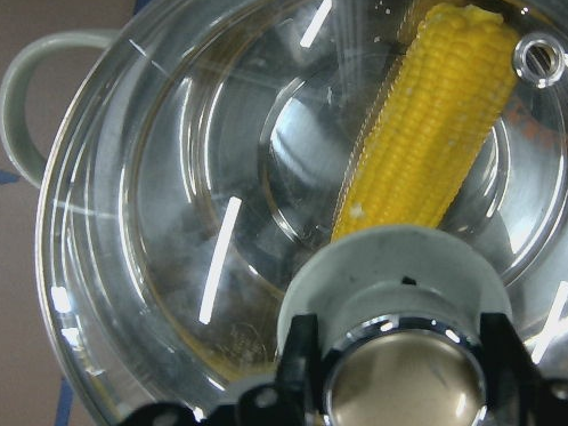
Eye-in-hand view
Query: Is the lid within 50 millimeters of the gripper's line of approach?
(A) Yes
(B) No
Result: B
Query: Sideways, where's the corn compared to the fingertips?
(A) 25 millimeters right
(B) 25 millimeters left
Result: A
Query: How far is the lid beyond where the jaws currently end, along the gripper axis?
(A) 67 millimeters
(B) 109 millimeters
(C) 41 millimeters
Result: B
Query: Would a 140 millimeters advance of the TCP along its approach vector fall short of the corn?
(A) No
(B) Yes
Result: A
